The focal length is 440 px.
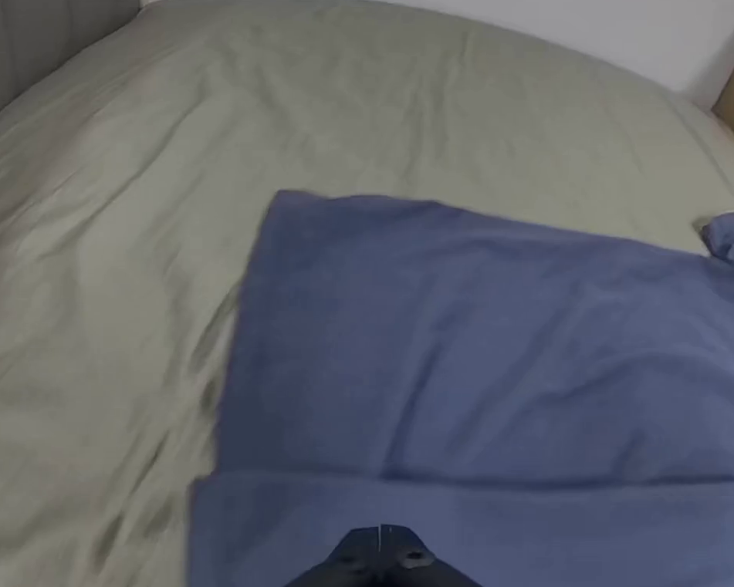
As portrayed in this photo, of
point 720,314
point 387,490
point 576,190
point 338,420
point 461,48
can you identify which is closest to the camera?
point 387,490

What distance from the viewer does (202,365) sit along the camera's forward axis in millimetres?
223

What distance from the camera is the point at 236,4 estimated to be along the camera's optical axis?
29.29 inches

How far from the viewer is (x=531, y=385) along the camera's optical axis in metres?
0.243

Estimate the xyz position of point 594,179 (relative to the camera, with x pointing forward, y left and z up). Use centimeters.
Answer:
(42.7, -24.3, 12.9)

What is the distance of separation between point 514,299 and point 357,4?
0.807 meters

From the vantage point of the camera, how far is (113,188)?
31.6cm

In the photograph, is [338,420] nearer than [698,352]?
Yes

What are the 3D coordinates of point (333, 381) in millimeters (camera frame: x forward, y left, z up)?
(228, 18, -46)

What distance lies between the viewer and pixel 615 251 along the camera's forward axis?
0.343 metres

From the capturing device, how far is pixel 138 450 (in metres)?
0.186

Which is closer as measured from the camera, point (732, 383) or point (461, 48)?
point (732, 383)

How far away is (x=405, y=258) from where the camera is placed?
0.297 m

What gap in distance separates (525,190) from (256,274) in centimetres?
25.5

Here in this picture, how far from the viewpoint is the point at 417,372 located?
238 mm

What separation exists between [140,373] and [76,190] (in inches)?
7.95

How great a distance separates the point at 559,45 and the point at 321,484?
107.3 cm

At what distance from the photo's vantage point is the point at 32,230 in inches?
10.91

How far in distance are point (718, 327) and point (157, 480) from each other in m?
0.435

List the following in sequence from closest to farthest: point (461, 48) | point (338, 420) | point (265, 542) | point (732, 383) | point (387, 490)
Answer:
point (265, 542)
point (387, 490)
point (338, 420)
point (732, 383)
point (461, 48)

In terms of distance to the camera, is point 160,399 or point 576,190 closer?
point 160,399

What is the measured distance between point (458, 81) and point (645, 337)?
16.52 inches

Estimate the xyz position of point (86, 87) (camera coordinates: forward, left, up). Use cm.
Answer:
(45.2, 35.3, 27.3)
